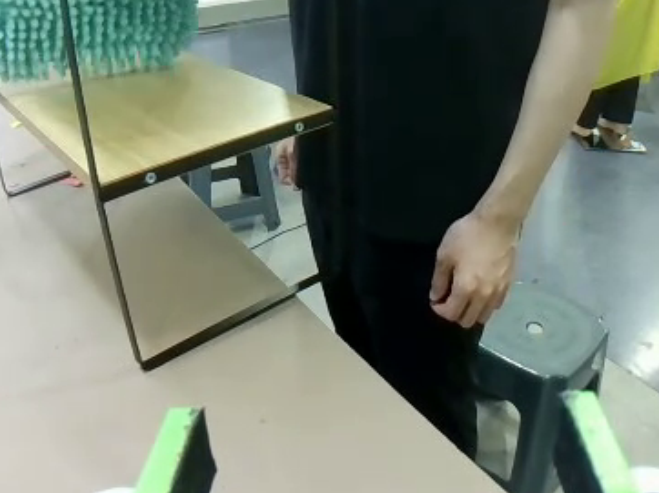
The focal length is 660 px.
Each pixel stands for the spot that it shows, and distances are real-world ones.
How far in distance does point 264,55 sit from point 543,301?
3.161 m

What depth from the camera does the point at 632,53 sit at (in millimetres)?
2634

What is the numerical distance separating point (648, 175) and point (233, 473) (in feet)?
9.094

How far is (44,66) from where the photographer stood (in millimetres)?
582

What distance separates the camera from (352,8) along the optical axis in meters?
0.613

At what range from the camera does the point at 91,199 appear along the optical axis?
0.748 meters

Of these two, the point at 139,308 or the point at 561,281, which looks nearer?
the point at 139,308

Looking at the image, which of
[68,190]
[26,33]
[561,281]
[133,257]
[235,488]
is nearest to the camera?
[235,488]

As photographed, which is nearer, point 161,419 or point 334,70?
point 161,419

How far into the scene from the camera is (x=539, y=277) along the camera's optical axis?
2.071 metres

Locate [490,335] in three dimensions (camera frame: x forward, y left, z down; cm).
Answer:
(122.5, -30.7, 17.2)

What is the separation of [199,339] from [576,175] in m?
2.541

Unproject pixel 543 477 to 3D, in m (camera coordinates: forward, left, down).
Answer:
(1.207, -0.422, 0.464)

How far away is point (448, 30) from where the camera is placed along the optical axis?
565mm

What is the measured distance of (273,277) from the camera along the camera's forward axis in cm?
60.6

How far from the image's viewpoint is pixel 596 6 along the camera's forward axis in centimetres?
50.2

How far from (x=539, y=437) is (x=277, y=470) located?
2.911 feet

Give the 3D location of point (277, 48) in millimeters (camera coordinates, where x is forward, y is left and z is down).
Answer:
(4217, 351, -1313)

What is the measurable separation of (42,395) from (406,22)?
1.472 ft

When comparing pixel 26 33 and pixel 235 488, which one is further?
pixel 26 33

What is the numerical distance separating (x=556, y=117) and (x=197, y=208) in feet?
1.301

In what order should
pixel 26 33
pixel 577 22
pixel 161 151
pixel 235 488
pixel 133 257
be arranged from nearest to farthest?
pixel 235 488, pixel 161 151, pixel 577 22, pixel 26 33, pixel 133 257

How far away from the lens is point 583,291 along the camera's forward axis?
6.503ft
